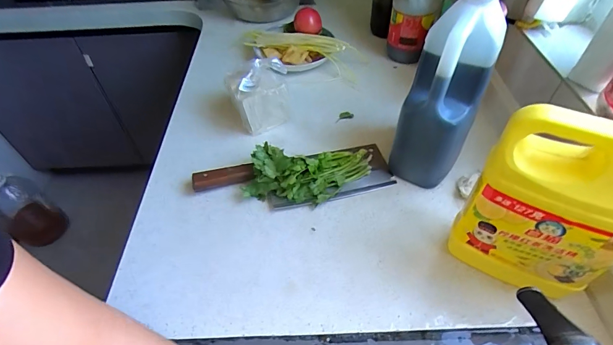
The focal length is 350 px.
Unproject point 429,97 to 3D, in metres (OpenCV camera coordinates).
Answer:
(0.151, -0.092, 0.427)

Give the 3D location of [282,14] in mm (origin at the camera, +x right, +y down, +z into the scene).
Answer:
(-72, -480, 1060)

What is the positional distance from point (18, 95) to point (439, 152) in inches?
68.66

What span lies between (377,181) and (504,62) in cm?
37.8

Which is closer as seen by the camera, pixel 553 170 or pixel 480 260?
pixel 553 170

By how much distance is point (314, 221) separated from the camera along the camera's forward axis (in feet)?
1.605

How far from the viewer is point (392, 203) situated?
510mm

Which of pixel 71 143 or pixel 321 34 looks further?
pixel 71 143

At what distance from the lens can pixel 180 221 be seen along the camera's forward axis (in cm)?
51.3

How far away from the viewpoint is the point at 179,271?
1.517 ft

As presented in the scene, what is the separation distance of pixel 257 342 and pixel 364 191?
255mm

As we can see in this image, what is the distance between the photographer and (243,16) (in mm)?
1120

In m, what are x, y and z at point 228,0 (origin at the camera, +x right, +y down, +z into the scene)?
(-0.263, -0.578, 1.175)

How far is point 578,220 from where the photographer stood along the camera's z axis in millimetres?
310

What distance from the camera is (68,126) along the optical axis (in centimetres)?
151.1

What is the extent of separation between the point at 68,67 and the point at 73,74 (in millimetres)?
30

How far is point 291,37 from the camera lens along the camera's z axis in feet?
2.707

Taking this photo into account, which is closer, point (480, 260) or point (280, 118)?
point (480, 260)

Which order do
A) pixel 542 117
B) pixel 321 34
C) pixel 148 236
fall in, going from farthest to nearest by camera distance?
1. pixel 321 34
2. pixel 148 236
3. pixel 542 117

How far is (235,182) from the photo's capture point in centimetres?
53.6

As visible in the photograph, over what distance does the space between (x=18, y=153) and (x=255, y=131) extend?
1536 mm

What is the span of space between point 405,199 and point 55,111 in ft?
5.166

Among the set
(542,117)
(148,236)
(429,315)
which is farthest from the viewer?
(148,236)
